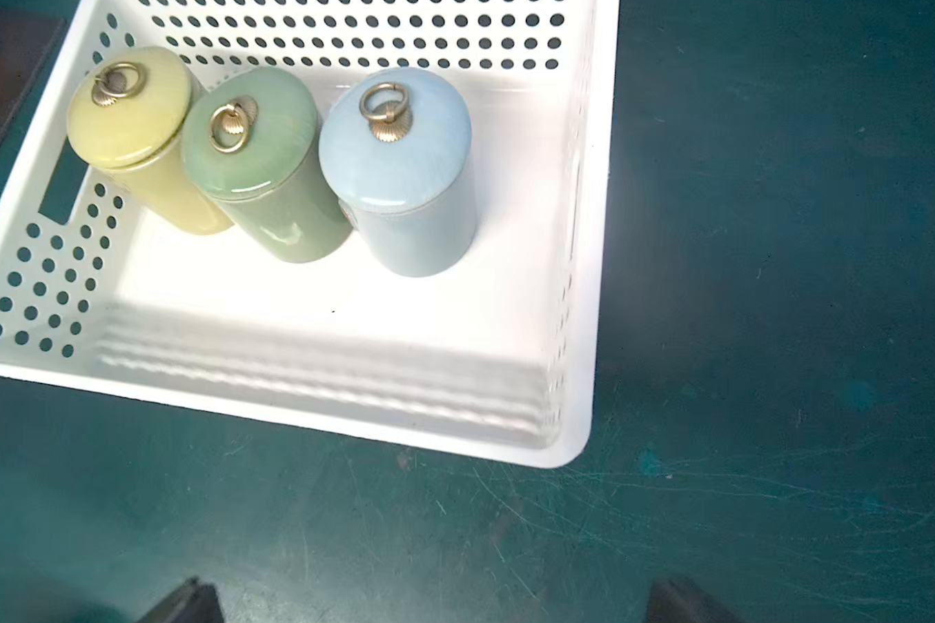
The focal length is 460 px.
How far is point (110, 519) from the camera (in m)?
0.304
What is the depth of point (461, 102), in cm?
23.8
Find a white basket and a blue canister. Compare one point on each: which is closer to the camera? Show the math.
White basket: pixel (454, 360), depth ≈ 29.8 cm
Blue canister: pixel (394, 144), depth ≈ 23.2 cm
Depths: 23.2 < 29.8
Closer to the camera: blue canister
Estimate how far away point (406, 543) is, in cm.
27.6
